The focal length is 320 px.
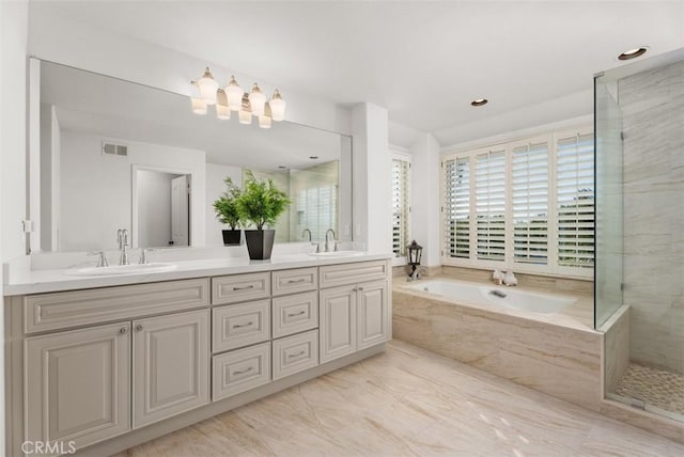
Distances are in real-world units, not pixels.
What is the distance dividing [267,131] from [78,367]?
6.40ft

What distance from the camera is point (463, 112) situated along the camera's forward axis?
3324 millimetres

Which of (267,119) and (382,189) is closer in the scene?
(267,119)

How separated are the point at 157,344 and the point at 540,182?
3.59m

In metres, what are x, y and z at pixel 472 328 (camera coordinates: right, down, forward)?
(1.04, 0.80, 2.58)

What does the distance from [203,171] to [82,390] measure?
145 centimetres

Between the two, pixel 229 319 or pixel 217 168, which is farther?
pixel 217 168

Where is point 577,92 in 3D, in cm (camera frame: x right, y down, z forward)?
(204, -118, 280)

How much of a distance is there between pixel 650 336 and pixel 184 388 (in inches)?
127

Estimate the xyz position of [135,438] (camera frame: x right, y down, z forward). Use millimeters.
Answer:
(-1055, 1071, 1650)

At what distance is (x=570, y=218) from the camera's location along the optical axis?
123 inches

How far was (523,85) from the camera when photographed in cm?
270

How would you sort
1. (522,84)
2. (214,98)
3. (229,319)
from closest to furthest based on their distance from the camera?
(229,319) → (214,98) → (522,84)

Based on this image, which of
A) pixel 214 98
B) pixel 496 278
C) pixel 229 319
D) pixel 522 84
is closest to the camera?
pixel 229 319

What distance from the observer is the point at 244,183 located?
2.51 meters

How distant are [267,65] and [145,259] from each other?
5.17ft

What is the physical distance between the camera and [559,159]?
3.21 metres

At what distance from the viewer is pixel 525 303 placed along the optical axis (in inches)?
126

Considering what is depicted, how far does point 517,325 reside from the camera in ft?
7.60

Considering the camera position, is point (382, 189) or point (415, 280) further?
point (415, 280)

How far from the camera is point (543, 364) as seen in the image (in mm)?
2182

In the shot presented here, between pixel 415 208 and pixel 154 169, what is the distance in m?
3.00

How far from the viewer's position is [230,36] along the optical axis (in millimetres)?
1996
